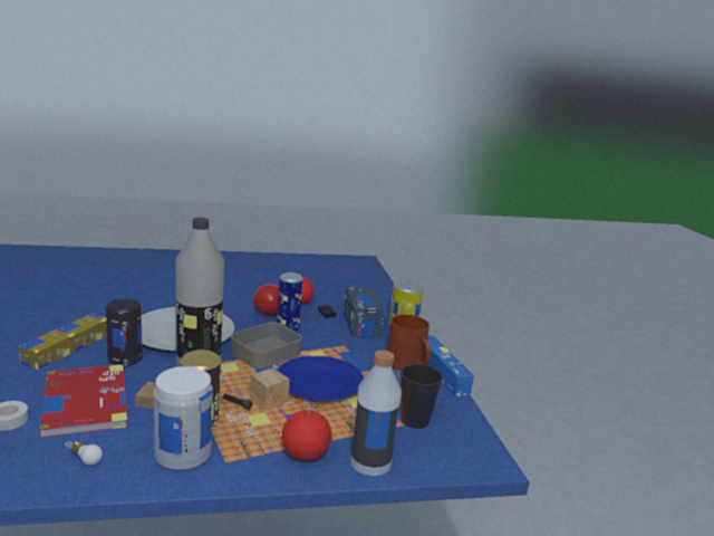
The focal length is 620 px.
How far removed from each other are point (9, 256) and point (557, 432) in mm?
2083

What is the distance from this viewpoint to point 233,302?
61.94 inches

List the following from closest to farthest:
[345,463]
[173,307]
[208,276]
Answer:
1. [345,463]
2. [208,276]
3. [173,307]

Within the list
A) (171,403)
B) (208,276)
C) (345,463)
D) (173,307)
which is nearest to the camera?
(171,403)

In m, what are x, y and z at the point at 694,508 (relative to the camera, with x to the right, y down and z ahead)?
(1.180, 0.840, 2.167)

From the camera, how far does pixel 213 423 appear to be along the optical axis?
3.473ft

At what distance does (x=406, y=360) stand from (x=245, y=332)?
0.353 m

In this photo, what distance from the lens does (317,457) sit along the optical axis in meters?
0.986

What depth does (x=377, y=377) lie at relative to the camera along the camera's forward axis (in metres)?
0.946

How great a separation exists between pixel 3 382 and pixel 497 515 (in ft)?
5.083

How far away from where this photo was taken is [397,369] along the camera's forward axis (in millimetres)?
1318

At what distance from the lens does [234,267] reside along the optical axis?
181.0cm

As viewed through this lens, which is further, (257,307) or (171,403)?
(257,307)

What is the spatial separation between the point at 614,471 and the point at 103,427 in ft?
6.431

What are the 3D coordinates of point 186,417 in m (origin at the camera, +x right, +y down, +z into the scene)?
(-0.252, 0.220, 0.917)

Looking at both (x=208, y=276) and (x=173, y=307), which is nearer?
(x=208, y=276)

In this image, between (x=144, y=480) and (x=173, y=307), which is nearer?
(x=144, y=480)

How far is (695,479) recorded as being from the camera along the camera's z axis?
2.327 m

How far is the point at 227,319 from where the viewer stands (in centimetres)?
142.9

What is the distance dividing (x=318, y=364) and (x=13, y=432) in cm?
55.9

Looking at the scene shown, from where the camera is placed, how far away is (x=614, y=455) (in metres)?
2.425

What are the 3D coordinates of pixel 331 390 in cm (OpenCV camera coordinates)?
(-4.9, 23.8, 120.9)

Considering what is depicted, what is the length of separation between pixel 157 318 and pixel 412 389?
0.648 meters
